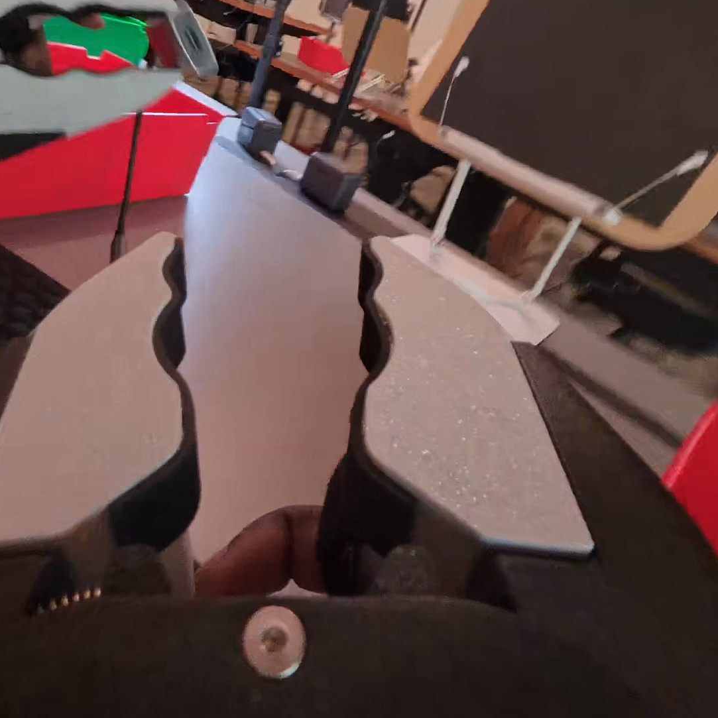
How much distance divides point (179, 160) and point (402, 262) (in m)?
0.49

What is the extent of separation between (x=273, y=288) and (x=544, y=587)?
1.483 feet

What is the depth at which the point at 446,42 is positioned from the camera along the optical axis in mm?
623

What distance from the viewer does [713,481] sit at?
416 mm

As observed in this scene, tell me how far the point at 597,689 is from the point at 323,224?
66.8 cm

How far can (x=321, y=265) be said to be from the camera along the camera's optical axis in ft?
1.91

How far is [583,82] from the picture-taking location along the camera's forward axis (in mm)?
560

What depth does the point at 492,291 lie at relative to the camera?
0.72m

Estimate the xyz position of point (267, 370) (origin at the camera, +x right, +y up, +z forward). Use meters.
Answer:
(-0.071, -0.005, 0.398)

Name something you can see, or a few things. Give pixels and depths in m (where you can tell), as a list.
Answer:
- thin black cable [130,174]
- table [257,360]: 0.400 m

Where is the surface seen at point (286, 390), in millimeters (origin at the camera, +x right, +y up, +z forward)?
(-56, -19, 389)

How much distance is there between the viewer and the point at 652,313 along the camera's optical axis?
1880 mm

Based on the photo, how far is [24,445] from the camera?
0.227 ft

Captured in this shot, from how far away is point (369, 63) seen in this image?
6.709 ft
